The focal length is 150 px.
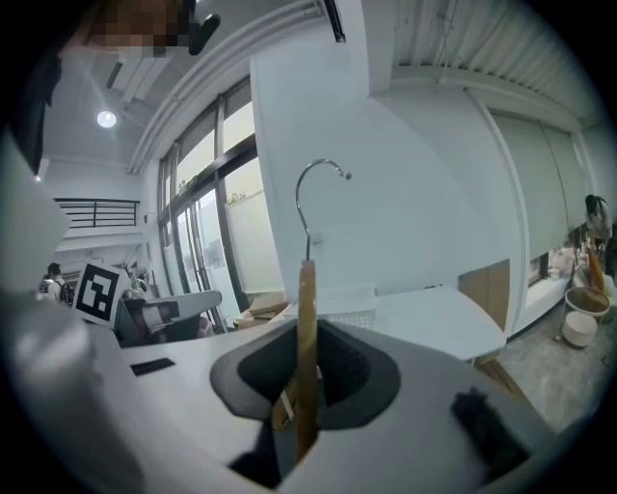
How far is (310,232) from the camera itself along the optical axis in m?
1.18

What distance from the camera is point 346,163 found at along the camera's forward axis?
1045mm

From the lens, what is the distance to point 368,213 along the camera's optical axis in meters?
1.03

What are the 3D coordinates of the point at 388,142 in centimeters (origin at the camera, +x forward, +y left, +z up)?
(92.2, -62.2, 84.5)

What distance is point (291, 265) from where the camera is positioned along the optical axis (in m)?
1.25

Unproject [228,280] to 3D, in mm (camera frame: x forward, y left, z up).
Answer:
(1951, 1223, -472)

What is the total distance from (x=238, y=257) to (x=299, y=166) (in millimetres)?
1431

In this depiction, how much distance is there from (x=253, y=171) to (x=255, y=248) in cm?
104.2

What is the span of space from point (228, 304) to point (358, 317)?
7.356ft

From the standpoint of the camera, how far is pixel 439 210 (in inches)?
33.60

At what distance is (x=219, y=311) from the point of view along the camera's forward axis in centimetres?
207.0

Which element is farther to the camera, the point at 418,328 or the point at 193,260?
the point at 193,260

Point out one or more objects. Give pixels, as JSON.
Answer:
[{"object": "hanger", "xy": [307, 319]}]

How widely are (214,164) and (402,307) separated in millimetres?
2819

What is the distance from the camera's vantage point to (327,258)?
1155 mm

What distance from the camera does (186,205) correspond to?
7.213 feet

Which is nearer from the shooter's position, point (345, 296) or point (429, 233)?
point (345, 296)

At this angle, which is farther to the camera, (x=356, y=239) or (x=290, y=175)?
(x=290, y=175)
